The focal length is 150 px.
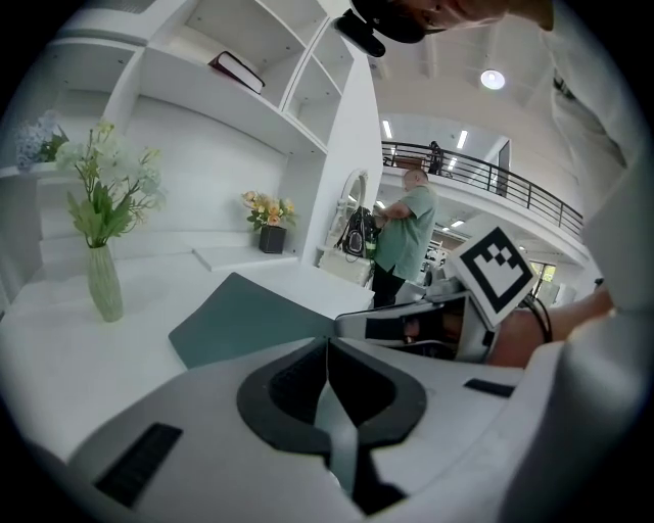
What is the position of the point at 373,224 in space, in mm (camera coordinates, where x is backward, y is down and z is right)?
(-1231, -310, 388)

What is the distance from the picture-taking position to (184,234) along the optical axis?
1.447 ft

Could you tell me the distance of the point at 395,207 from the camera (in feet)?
3.423

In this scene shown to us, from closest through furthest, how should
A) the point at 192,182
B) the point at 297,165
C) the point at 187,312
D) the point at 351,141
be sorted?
the point at 187,312 → the point at 192,182 → the point at 297,165 → the point at 351,141

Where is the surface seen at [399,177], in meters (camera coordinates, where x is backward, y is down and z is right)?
(-3.630, -2.273, 1.943)

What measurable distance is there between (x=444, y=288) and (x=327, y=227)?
4.307 feet

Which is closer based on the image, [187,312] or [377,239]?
[187,312]

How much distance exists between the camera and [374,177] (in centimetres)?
199.7

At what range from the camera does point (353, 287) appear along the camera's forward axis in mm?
605

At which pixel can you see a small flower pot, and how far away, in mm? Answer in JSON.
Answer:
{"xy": [271, 236], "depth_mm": 660}

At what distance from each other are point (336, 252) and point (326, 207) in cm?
38.7

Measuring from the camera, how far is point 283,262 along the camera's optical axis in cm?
66.8

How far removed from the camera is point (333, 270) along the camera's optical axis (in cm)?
130.2

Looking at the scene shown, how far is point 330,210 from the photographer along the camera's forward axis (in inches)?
51.91

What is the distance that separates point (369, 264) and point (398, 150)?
4450 mm

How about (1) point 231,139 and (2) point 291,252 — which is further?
(2) point 291,252

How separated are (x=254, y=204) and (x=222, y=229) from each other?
0.222 metres

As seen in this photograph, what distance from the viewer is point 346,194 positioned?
139.4 centimetres
